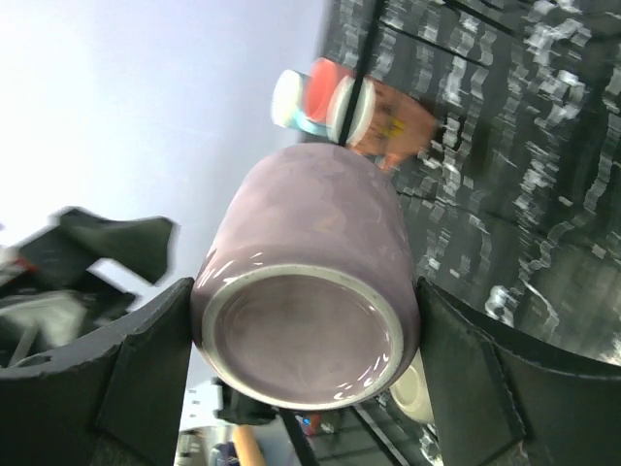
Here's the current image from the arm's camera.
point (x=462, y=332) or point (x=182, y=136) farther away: point (x=182, y=136)
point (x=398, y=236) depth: 14cm
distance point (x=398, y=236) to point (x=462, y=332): 5cm
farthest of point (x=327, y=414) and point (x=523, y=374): point (x=327, y=414)
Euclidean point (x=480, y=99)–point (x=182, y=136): 54cm
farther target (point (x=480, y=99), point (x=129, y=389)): point (x=480, y=99)
